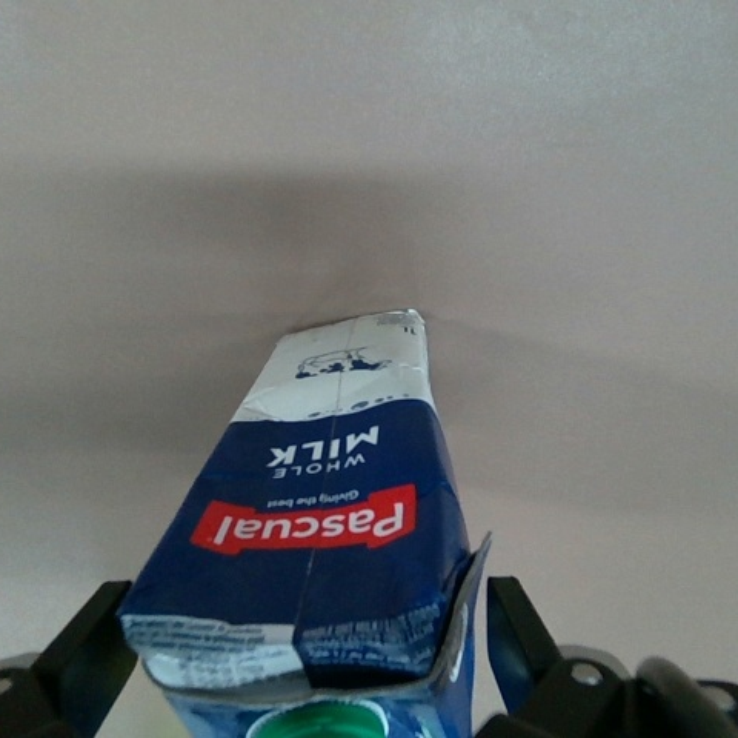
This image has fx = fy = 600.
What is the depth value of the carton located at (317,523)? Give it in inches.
6
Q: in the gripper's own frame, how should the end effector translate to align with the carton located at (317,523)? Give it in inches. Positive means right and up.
[0, 1]
